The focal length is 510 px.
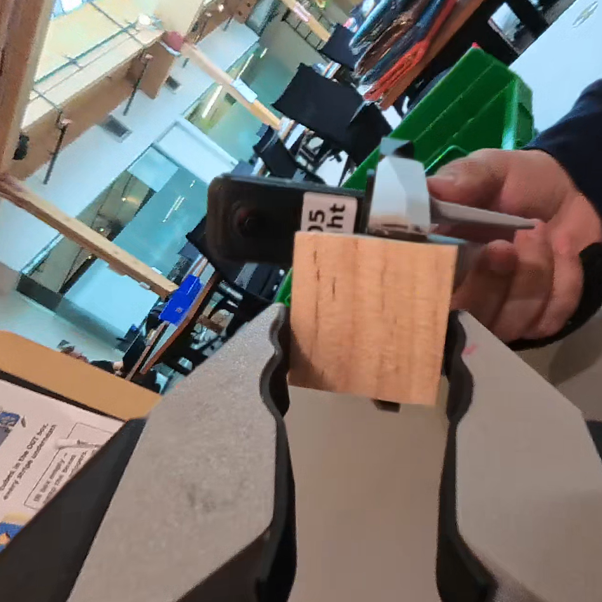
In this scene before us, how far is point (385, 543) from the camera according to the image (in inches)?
12.93

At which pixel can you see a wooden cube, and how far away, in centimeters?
(373,318), 12.3 centimeters

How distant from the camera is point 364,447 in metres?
0.431

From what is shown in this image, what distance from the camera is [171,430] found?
0.092 m

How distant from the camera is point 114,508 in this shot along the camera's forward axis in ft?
0.251

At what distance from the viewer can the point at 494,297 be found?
218 mm

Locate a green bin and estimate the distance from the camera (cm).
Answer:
(472, 120), 56.4 cm

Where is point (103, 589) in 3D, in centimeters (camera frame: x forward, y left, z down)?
(6.5, 2.5, 3.7)

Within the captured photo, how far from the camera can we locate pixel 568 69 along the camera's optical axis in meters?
0.561

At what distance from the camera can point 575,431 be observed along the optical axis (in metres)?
0.082

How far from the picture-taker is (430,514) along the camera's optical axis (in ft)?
1.013
